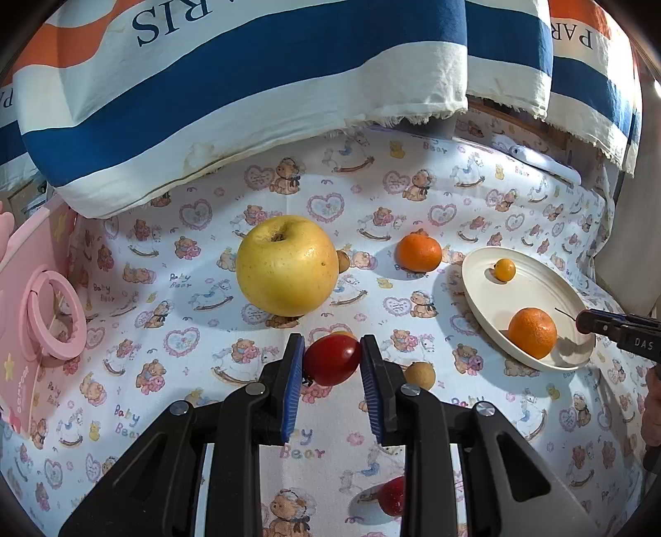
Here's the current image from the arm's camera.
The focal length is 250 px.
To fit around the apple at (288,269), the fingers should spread 8.1 cm.
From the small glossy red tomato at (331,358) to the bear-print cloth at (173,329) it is 17.1 cm.
